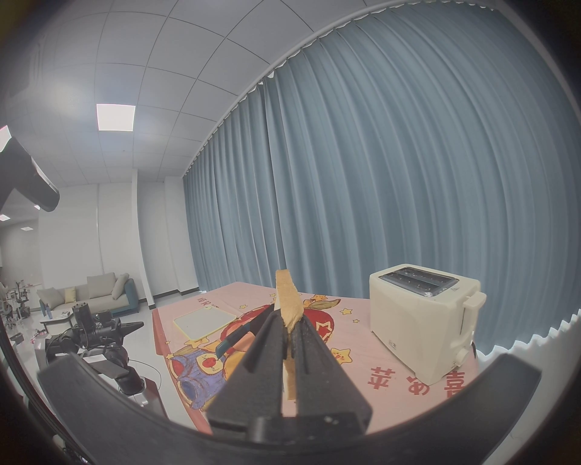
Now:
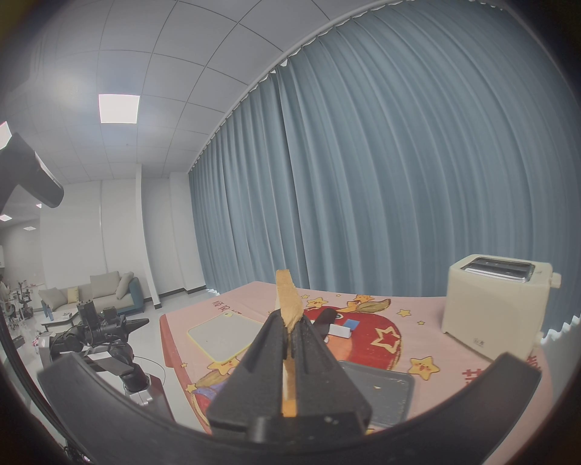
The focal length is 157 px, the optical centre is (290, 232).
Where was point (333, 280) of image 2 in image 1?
[310, 281]
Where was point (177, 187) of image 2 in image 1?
[171, 191]
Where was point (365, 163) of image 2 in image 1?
[337, 173]
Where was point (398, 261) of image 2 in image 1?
[368, 265]
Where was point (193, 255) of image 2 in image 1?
[187, 258]
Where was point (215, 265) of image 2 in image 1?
[207, 266]
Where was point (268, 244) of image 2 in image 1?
[254, 248]
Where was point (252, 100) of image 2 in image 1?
[241, 110]
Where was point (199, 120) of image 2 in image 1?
[192, 128]
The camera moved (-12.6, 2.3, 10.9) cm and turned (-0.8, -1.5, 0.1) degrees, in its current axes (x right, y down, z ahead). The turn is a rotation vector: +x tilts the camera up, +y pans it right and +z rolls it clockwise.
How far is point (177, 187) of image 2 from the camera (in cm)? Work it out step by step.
Same point in image 1: (171, 191)
Lens distortion: too large to triangulate
Estimated depth ≈ 315.5 cm
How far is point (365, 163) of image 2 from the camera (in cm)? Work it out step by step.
Same point in image 1: (337, 173)
Lens distortion: too large to triangulate
Estimated depth ≈ 90.5 cm
